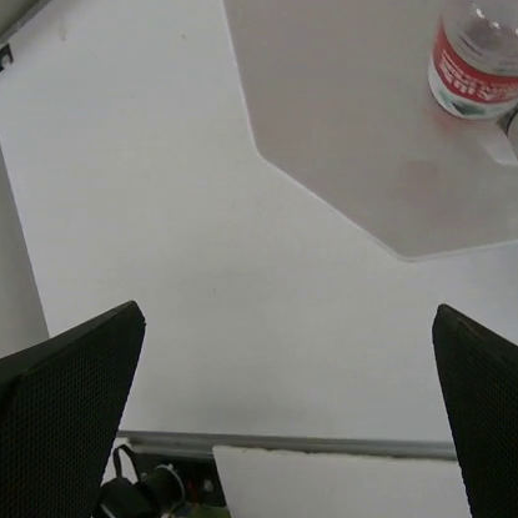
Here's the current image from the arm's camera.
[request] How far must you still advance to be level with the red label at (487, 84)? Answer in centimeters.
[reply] 13.8 cm or so.
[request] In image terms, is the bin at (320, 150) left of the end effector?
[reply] No
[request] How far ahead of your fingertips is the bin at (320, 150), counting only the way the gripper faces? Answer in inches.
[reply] 4.7 in.
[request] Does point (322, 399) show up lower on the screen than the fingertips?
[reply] Yes.
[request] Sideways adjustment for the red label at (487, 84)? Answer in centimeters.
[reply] 9.5 cm right.
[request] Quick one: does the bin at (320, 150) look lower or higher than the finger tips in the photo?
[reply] In the photo, the bin at (320, 150) appears higher than the finger tips.
